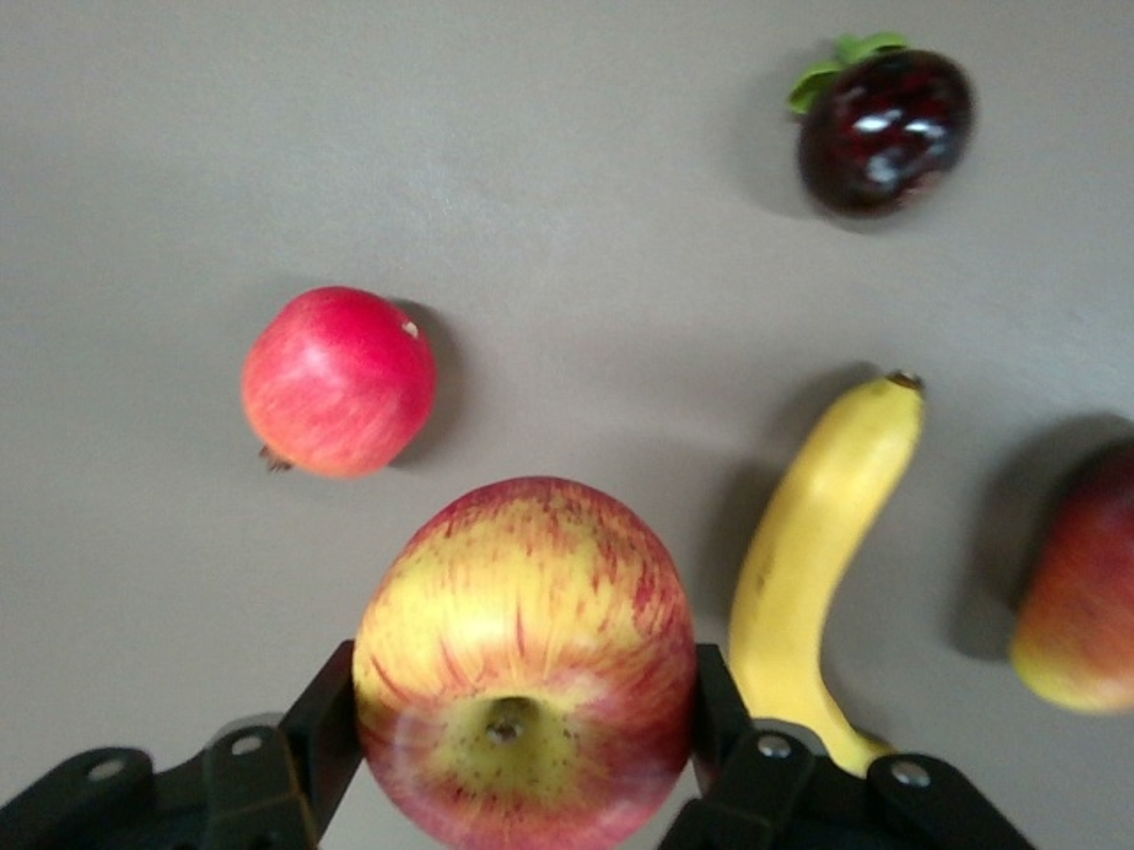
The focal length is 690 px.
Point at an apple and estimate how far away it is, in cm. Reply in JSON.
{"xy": [525, 654], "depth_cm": 12.0}
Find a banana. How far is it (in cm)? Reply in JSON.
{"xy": [847, 468], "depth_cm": 27.4}
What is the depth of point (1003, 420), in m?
0.30
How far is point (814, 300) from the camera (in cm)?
29.9
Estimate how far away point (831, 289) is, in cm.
29.7
